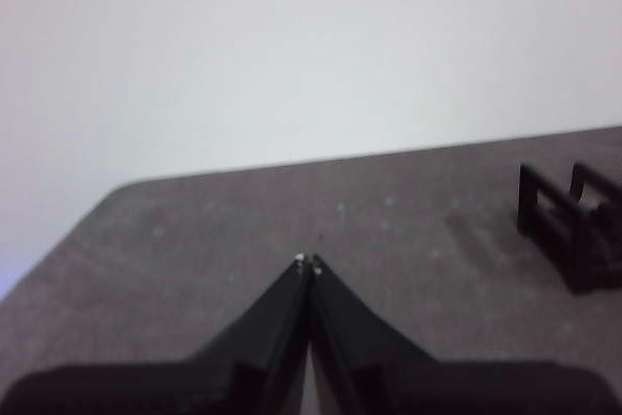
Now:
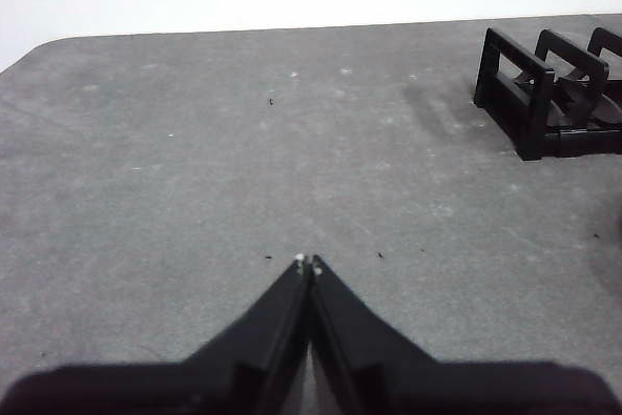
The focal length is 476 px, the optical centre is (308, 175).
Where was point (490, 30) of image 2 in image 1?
[523, 167]
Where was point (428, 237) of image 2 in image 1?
hidden
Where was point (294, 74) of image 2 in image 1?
[341, 206]
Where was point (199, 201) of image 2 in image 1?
hidden
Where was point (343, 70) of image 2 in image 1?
[387, 201]
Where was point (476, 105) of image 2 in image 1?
[520, 234]
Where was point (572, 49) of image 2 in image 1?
[606, 184]
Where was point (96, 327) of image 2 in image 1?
out of view
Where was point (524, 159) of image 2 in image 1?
[575, 294]
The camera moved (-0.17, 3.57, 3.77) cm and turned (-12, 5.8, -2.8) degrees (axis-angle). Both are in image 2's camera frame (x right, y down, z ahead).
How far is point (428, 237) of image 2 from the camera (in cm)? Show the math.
Match in image 1: hidden, so can't triangulate
Depth ≈ 32.3 cm
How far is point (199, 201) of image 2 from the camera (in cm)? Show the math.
Match in image 1: hidden, so can't triangulate
Depth ≈ 36.4 cm
